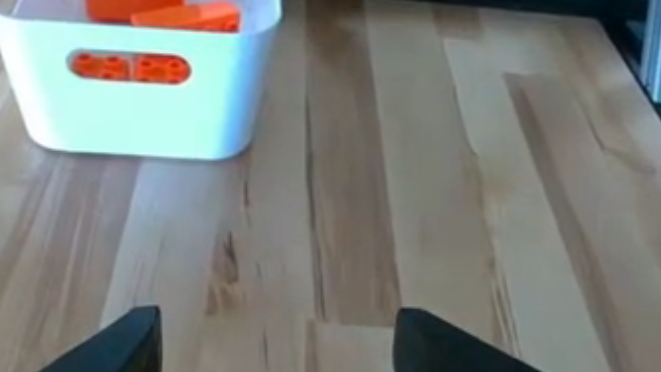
Distance of the white bin at pixel (x=135, y=66) from the lens?
around 0.296 m
What's the distance to pixel (x=101, y=226) from the camera position?
around 0.301 m
How far away does pixel (x=97, y=151) sit from the point where this was shot?
around 0.332 m
